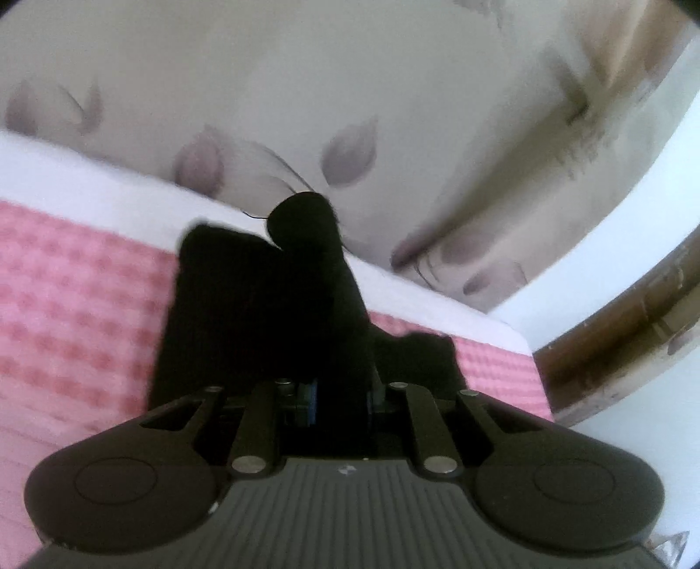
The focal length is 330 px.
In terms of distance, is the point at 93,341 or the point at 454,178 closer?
the point at 93,341

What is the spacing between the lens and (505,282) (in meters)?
0.510

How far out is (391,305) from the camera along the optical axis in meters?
0.394

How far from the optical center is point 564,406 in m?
1.074

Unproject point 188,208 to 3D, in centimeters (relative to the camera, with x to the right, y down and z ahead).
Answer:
(-15.8, -8.3, 29.2)

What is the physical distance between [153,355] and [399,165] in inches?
11.31

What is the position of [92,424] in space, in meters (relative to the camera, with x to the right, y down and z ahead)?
(-0.162, 0.086, 0.147)

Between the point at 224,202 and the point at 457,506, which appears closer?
the point at 457,506

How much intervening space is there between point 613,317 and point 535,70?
2.861 ft

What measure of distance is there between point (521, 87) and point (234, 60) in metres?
0.267

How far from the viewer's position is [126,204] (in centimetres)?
24.6

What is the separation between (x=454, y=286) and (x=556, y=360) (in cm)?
74.4

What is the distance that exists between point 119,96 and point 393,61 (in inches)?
9.62

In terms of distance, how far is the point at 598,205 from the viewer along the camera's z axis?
0.356 m

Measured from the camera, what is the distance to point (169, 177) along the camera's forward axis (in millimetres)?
288

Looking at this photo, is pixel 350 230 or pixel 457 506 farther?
pixel 350 230

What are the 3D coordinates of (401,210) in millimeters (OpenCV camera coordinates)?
(66, -94, 365)

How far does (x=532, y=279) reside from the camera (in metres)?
0.504

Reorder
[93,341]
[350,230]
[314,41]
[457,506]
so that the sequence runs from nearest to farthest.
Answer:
[457,506], [93,341], [314,41], [350,230]

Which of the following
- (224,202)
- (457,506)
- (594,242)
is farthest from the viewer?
(594,242)

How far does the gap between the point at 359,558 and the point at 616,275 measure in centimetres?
81.6

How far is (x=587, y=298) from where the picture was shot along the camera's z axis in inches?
24.50

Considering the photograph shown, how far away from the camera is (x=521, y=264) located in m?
0.468
